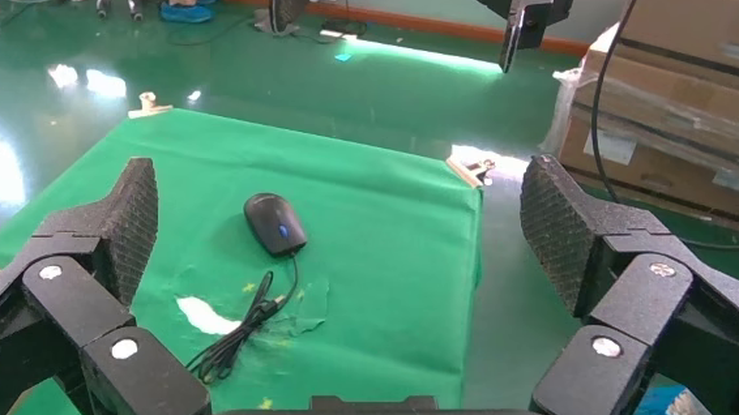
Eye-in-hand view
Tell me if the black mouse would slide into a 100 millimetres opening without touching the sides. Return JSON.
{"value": true}
